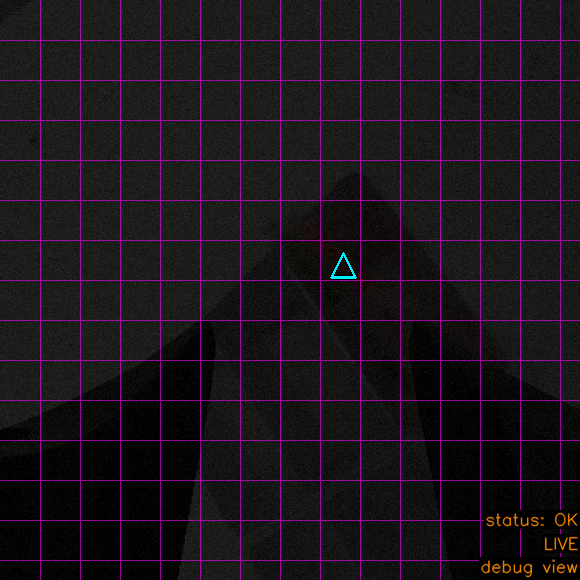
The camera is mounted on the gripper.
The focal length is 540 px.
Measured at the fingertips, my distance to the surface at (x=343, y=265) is 0.086 m.
